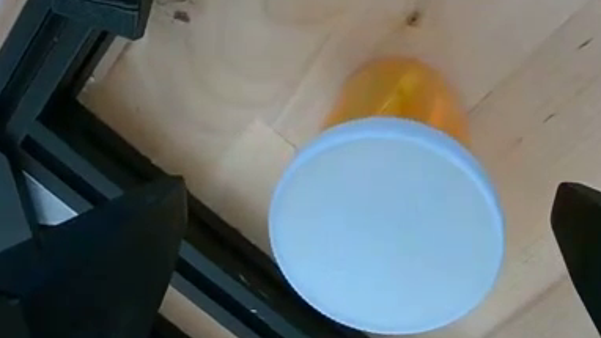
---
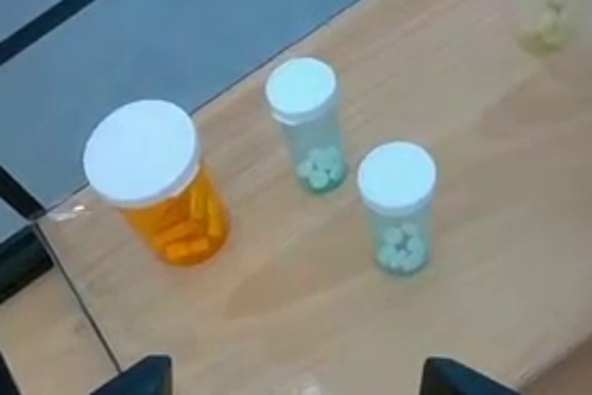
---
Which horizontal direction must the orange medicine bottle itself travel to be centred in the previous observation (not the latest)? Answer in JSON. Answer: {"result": "left"}
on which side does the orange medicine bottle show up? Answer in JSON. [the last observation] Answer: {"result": "left"}
